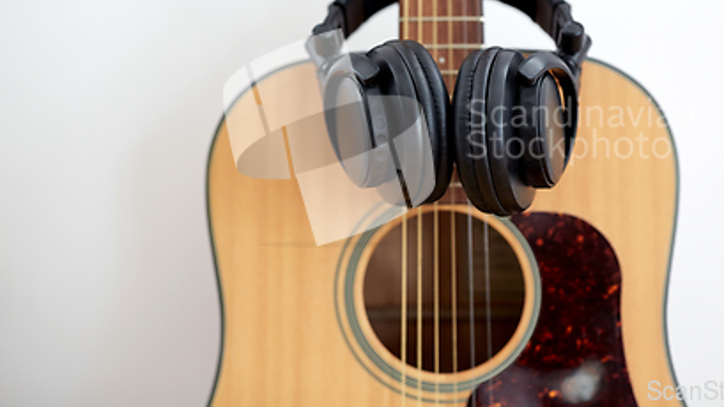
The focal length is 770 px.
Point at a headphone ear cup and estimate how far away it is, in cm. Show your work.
Position in the image: (431, 110)
Edges: (416, 43), (445, 191)
Size in the image = sqrt((445 - 416)^2 + (191 - 43)^2) = 151 px
Physical size: about 7.8 cm
Depth = focal length * physical size / size in the image = 770 * 7.8 / 151 = 39.8 cm
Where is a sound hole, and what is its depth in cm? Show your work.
Position in the image: (445, 292)
Edges: (409, 216), (478, 365)
Size in the image = sqrt((478 - 409)^2 + (365 - 216)^2) = 164 px
Physical size: about 10.2 cm
Depth = focal length * physical size / size in the image = 770 * 10.2 / 164 = 47.9 cm
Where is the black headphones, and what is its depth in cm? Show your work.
Position in the image: (482, 107)
Edges: (319, 75), (574, 107)
Size in the image = sqrt((574 - 319)^2 + (107 - 75)^2) = 257 px
Physical size: about 13.0 cm
Depth = focal length * physical size / size in the image = 770 * 13.0 / 257 = 38.9 cm
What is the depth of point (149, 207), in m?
0.61
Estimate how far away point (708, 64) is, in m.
0.65
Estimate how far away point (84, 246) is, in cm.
59.9
